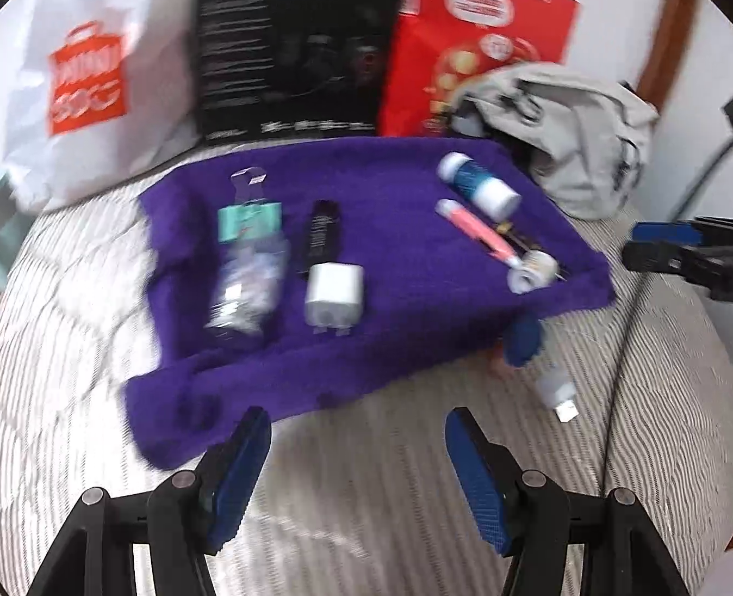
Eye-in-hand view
What is the distance between the camera and the point at (310, 120) in meters?
0.342
The point at (74, 339): less than 0.36 m from camera? (Y/N)
Y.
Say which is more distant from the camera: the point at (446, 96) or the point at (327, 287).
point at (446, 96)
between the point at (108, 277) and the point at (386, 78) which is further from camera
point at (386, 78)
